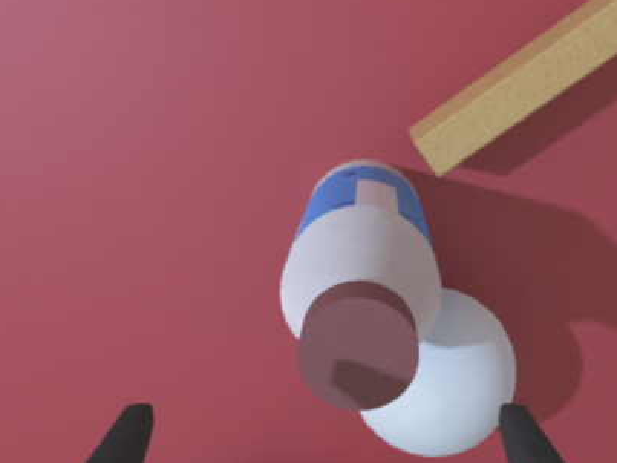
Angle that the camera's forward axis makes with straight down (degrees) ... 16
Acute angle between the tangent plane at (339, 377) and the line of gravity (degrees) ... 90
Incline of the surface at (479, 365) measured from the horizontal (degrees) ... 39
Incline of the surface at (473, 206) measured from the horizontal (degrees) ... 0
